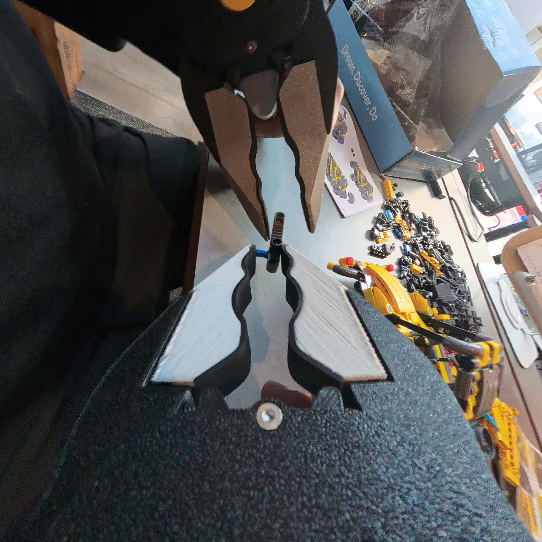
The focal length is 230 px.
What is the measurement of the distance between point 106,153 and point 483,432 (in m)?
0.54

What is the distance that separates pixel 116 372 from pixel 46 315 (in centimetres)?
10.4

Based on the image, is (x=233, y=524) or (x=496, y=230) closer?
(x=233, y=524)

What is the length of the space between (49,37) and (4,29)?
36.83 inches

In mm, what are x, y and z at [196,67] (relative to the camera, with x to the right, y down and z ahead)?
(-46, -125, 140)

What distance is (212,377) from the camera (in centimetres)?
6.5

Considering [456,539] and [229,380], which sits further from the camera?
[229,380]

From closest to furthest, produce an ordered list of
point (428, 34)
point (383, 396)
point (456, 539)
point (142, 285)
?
point (456, 539) → point (383, 396) → point (142, 285) → point (428, 34)

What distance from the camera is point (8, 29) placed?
0.10m

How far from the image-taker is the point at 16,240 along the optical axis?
105 mm

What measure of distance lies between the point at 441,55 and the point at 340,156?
0.30 meters

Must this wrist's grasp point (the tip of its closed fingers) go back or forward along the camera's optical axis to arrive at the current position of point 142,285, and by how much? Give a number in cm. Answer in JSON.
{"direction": "forward", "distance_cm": 7.8}

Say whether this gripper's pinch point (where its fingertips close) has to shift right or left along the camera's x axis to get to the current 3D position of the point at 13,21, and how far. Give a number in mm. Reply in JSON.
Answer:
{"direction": "left", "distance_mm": 116}

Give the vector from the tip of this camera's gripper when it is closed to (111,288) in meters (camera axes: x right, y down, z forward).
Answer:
(-0.144, 0.029, 0.053)

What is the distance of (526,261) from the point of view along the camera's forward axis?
39.6 cm

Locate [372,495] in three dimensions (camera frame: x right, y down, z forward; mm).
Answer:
(18, 40, 41)

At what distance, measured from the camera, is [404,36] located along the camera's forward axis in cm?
38.0

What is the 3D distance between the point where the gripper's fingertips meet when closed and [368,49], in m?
0.46

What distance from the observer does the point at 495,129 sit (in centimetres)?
155.8

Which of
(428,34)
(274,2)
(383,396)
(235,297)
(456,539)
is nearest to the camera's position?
(456,539)

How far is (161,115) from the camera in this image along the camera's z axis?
100.4 cm

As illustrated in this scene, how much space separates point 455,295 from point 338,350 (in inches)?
15.54

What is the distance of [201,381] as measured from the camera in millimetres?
63

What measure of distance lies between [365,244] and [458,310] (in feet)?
0.68

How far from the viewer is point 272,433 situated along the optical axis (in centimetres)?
5.1

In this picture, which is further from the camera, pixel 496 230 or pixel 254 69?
pixel 496 230

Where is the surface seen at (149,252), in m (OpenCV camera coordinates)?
(-0.129, -0.019, 0.242)
